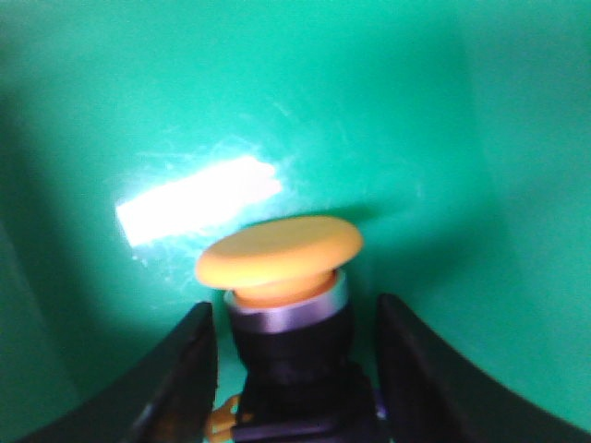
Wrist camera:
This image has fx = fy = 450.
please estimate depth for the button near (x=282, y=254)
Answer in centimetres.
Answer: 9.7 centimetres from the camera.
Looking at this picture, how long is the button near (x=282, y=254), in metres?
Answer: 0.038 metres.
